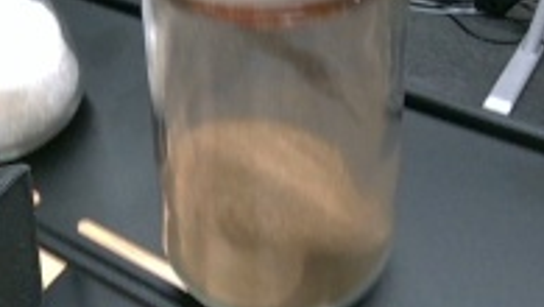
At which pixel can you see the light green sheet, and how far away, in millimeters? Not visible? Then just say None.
None
